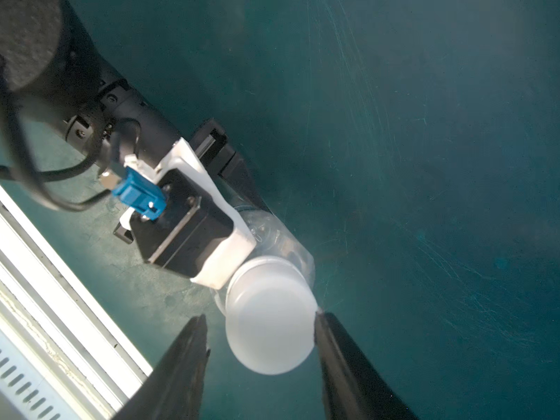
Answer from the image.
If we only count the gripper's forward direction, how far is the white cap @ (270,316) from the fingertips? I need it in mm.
around 10 mm
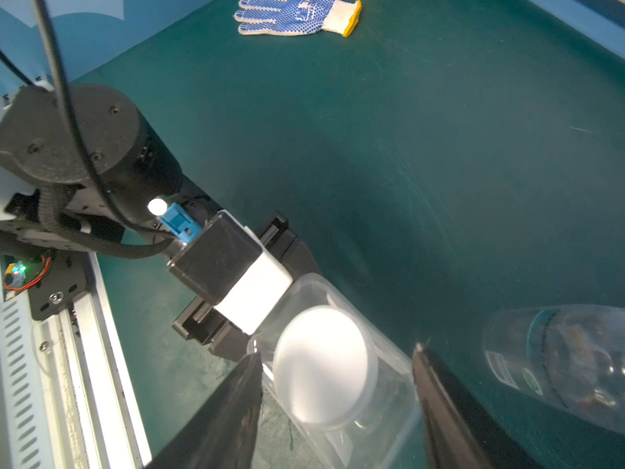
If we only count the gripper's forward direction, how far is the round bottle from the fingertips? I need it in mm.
around 32 mm
